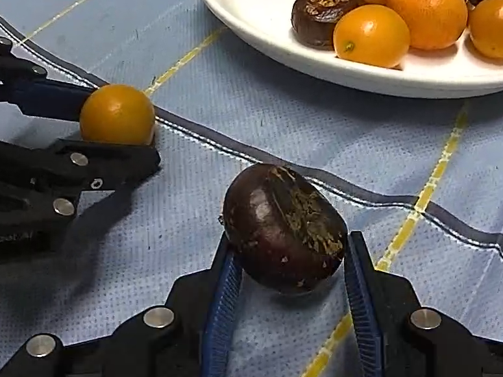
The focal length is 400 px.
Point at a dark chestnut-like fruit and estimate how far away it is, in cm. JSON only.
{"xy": [283, 237], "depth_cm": 10.0}
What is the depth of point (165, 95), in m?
0.211
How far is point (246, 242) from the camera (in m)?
0.101
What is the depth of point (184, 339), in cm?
7.2
